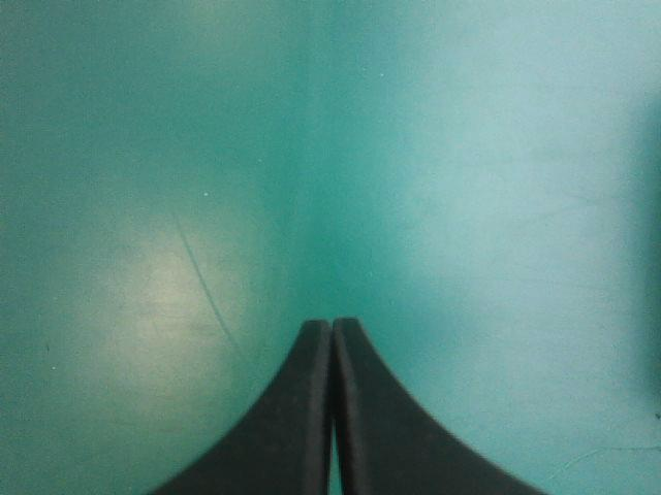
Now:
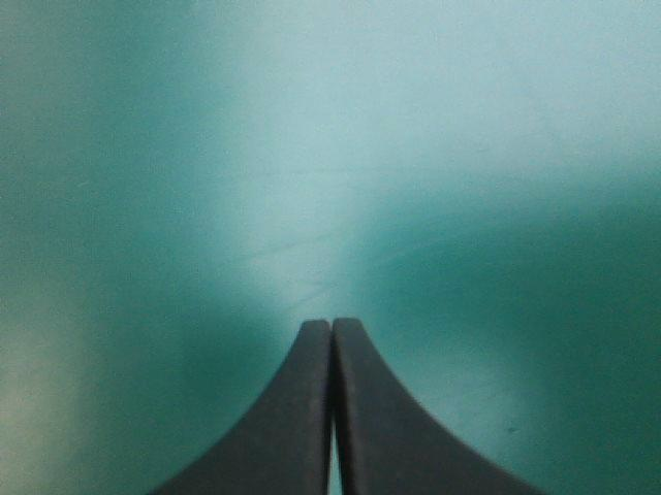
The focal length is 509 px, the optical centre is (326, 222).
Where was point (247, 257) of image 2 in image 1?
[530, 168]
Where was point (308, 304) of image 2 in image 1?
[581, 225]
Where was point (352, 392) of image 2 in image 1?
on the gripper
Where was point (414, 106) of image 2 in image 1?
out of view
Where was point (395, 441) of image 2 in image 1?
on the gripper
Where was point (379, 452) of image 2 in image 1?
on the gripper
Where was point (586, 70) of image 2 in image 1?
out of view
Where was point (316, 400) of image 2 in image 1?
on the gripper
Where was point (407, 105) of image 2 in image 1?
out of view
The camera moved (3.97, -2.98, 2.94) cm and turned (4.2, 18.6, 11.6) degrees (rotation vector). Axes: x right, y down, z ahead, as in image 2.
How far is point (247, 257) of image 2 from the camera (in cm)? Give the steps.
Same point in image 1: (530, 168)
Lens distortion: small
With the camera's turn undone = (530, 168) rotated by (-4.2, -18.6, -11.6) degrees = (345, 187)
Parallax in x = 345 - 247 = 98 px
Pixels from centre = 345 - 326 = 19 px
Depth = (focal length · move right - pixels from centre · move ahead) / parallax = (509 · 3.97 - 19 · 2.94) / 98 = (2020.73 - 55.86) / 98 = 1964.87 / 98 = 20.0 cm
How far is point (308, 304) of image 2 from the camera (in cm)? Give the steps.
Same point in image 1: (581, 225)
Lens distortion: small
With the camera's turn undone = (581, 225) rotated by (-4.2, -18.6, -11.6) degrees = (398, 230)
Parallax in x = 398 - 308 = 90 px
Pixels from centre = 398 - 326 = 72 px
Depth = (focal length · move right - pixels from centre · move ahead) / parallax = (509 · 3.97 - 72 · 2.94) / 90 = (2020.73 - 211.68) / 90 = 1809.05 / 90 = 20.1 cm
